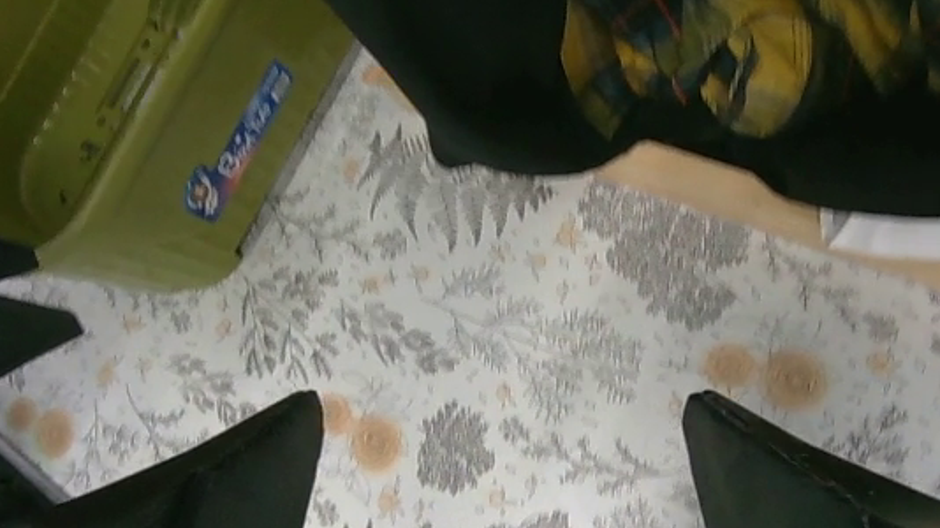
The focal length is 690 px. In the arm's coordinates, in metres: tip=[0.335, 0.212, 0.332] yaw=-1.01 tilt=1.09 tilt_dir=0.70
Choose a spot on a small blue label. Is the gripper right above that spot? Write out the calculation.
Small blue label: pixel (212, 183)
Spot straight below the gripper: (626, 435)
Offset right in the picture ≈ -0.268 m
Offset up in the picture ≈ 0.169 m
Picture right, in the arm's axes = (cos(yaw), sin(yaw)) = (cos(-1.01), sin(-1.01)) = (0.532, -0.847)
Picture up, in the arm's axes = (-sin(yaw), cos(yaw)) = (0.847, 0.532)
Move = offset right × picture right + offset up × picture up = -0.268 × (0.532, -0.847) + 0.169 × (0.847, 0.532) = (0.001, 0.317) m
Target = tip + move = (0.335, 0.212) + (0.001, 0.317) = (0.336, 0.529) m
Distance to move = √(0.001² + 0.317²) = 0.317 m
Lined up (within 0.02 m)? 0.317 ≥ 0.02, so no
